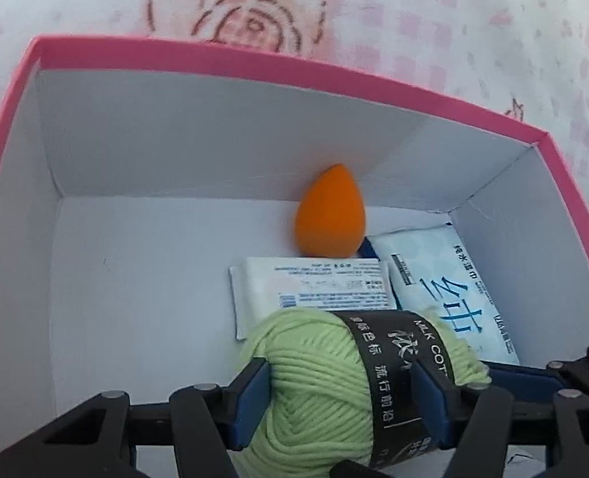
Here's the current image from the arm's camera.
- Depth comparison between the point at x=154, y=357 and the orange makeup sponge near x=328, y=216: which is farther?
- The orange makeup sponge near x=328, y=216.
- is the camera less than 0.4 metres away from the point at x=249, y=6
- Yes.
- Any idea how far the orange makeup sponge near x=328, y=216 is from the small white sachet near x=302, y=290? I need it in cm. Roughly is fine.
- 4 centimetres.
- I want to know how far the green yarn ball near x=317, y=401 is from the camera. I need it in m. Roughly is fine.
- 0.14 metres.
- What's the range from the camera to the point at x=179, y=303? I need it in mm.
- 212 millimetres.
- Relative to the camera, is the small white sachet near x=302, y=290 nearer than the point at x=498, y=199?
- Yes.
